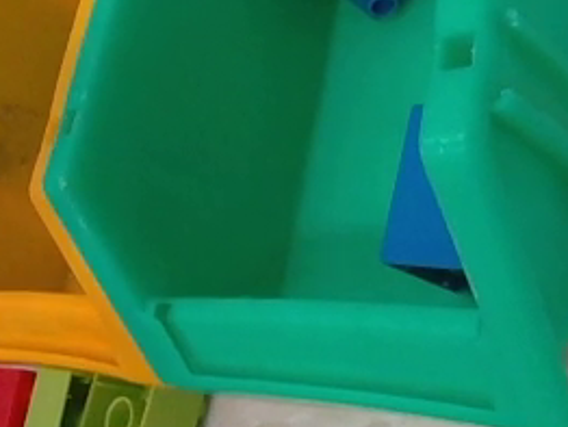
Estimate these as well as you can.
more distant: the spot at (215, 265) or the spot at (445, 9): The spot at (215, 265).
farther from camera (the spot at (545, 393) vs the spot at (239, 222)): The spot at (239, 222).
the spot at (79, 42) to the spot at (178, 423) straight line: 11.4 cm.
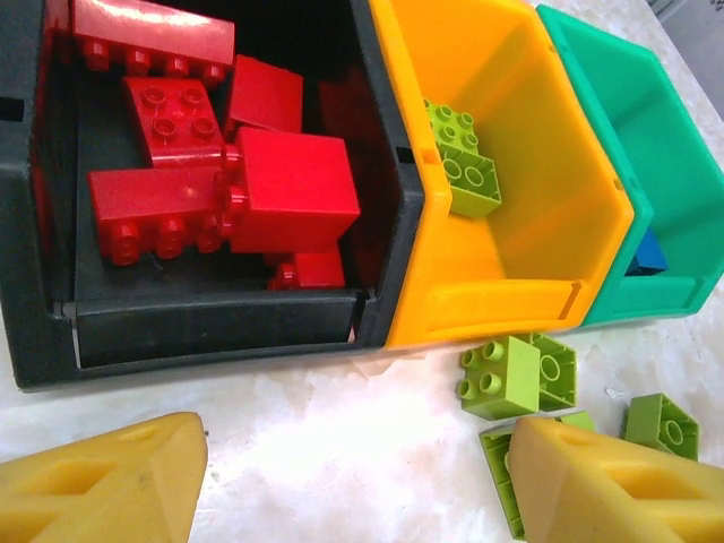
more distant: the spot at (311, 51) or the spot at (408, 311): The spot at (311, 51).
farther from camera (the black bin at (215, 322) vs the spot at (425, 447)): The spot at (425, 447).
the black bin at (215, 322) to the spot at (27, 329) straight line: 4.9 cm.
